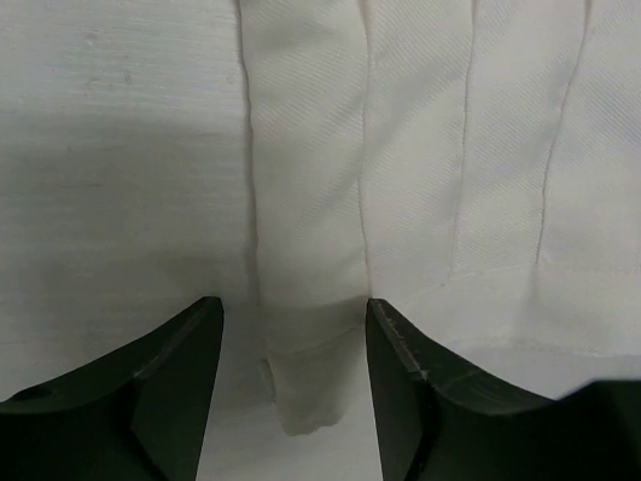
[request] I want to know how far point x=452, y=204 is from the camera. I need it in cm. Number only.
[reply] 16.0
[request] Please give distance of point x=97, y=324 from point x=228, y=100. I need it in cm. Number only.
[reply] 7.6
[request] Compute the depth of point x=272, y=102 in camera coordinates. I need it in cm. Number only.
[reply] 13.1
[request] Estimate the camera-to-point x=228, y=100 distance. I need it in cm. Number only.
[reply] 12.9
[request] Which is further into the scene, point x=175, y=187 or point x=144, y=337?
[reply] point x=175, y=187
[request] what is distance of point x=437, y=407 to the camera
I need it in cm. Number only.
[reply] 6.8
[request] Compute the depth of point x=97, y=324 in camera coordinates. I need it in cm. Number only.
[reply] 13.8
